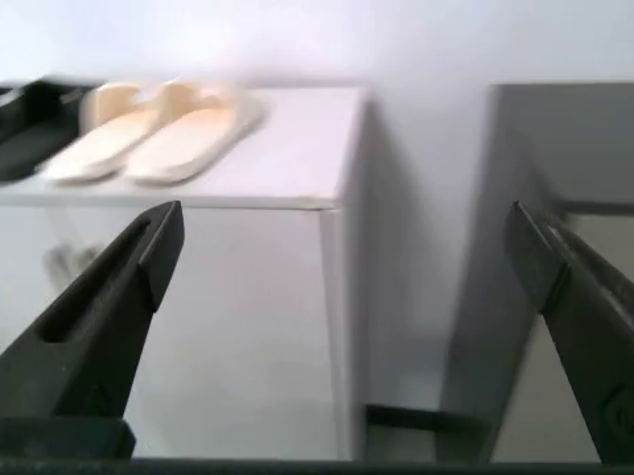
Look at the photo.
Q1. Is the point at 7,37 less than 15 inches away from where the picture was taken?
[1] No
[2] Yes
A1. [1]

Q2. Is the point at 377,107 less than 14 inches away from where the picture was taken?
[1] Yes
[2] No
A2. [2]

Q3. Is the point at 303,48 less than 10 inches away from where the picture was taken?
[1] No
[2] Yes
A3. [1]

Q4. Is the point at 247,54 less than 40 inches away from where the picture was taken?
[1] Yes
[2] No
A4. [1]

